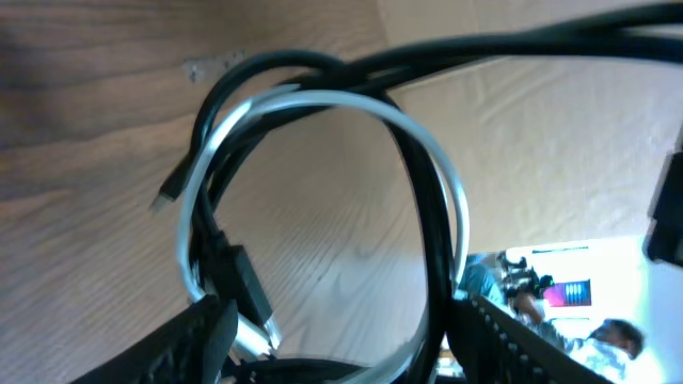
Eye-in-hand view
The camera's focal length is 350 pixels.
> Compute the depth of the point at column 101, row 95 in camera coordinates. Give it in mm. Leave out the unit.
180
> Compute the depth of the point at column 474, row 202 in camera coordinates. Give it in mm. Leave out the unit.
780
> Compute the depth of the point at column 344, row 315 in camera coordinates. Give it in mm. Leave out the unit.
373
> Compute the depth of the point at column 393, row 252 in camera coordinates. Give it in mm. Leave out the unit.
538
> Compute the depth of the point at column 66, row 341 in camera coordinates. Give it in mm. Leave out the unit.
150
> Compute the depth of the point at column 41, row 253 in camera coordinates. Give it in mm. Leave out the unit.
147
